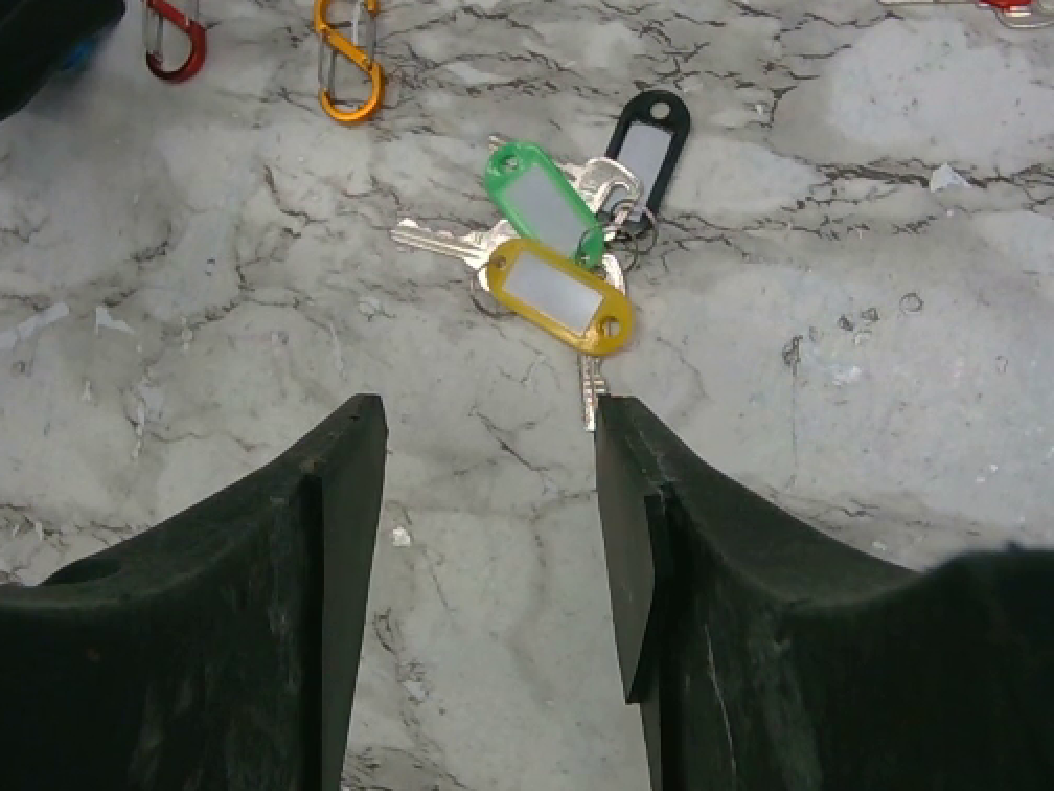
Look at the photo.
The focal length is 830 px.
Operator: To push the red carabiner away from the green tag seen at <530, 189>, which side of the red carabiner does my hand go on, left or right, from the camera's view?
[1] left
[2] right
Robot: [2] right
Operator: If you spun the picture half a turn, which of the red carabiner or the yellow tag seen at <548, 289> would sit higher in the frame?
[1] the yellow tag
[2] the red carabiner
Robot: [1] the yellow tag
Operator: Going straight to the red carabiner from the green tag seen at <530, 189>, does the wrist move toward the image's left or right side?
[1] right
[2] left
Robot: [2] left
